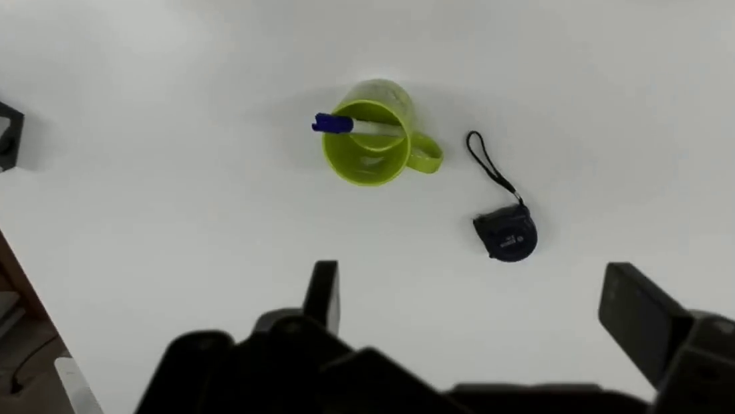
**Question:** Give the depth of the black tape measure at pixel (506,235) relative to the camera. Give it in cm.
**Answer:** 55.7 cm.

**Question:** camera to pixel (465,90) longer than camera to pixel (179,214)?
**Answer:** No.

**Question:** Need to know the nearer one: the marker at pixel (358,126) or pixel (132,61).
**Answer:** The marker at pixel (358,126).

